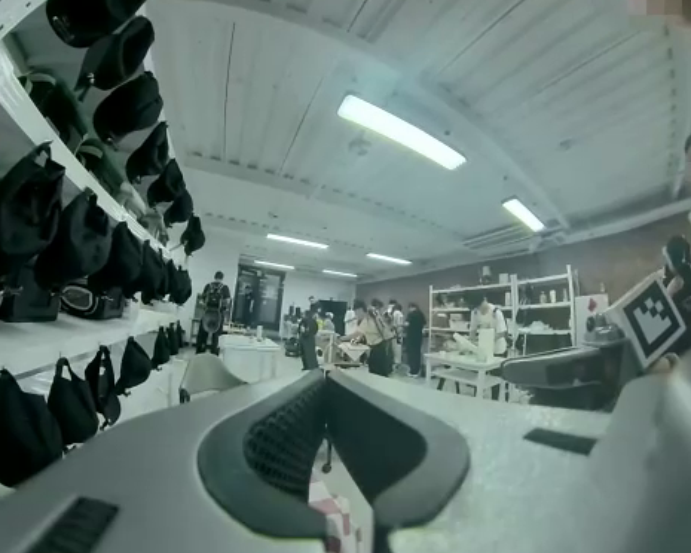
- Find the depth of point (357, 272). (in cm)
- 511.8 cm
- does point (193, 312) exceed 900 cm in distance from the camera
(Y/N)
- N
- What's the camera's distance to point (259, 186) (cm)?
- 291.5 cm
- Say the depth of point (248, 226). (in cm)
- 422.4 cm
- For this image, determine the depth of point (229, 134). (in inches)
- 74.7 in
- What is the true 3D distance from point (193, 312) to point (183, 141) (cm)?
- 365.0 cm
